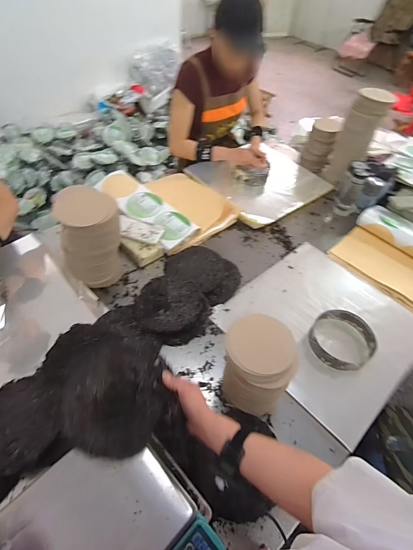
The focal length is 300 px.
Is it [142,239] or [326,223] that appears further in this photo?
[326,223]

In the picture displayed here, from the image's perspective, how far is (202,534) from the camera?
1.679 ft

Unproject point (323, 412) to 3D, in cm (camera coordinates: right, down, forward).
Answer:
(31.1, 36.5, 79.9)

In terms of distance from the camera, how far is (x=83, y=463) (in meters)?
0.518

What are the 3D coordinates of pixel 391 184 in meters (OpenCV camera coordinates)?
(0.756, -0.372, 1.234)

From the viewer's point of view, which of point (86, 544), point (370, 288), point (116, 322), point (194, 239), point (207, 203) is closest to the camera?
point (86, 544)

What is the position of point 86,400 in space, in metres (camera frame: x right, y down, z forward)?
(-0.223, 0.234, 0.562)

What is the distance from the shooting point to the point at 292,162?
4.958 feet

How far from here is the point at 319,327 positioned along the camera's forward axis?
924 mm

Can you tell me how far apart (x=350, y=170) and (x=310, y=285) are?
53.9 centimetres

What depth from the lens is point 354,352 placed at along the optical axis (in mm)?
910

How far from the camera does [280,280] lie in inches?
40.38

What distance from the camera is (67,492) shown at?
0.496 m

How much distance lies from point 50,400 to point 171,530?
0.394m

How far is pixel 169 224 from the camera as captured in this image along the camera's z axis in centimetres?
109.5

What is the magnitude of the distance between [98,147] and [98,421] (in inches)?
75.85

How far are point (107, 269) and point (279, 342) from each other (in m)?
0.553

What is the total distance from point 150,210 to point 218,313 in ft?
1.565

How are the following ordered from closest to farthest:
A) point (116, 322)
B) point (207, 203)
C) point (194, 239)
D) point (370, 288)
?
1. point (116, 322)
2. point (370, 288)
3. point (194, 239)
4. point (207, 203)

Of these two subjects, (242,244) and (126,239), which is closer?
(126,239)

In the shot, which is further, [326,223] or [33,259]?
[326,223]

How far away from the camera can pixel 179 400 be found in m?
0.508

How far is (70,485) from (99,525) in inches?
3.06
